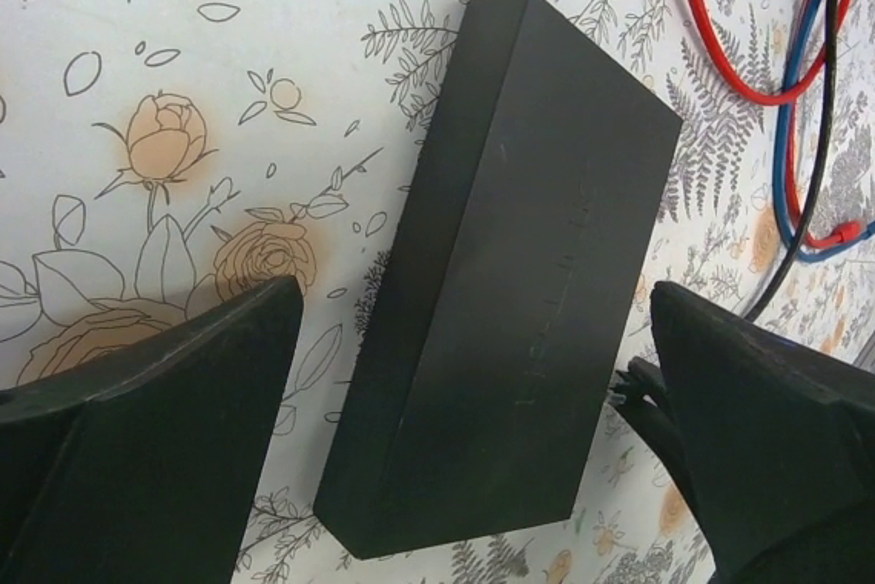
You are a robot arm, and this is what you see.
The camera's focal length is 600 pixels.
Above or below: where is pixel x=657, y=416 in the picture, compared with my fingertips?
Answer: Below.
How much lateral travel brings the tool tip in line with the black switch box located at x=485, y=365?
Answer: 0.003 m to the right.
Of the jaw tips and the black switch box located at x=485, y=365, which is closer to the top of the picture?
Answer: The jaw tips.
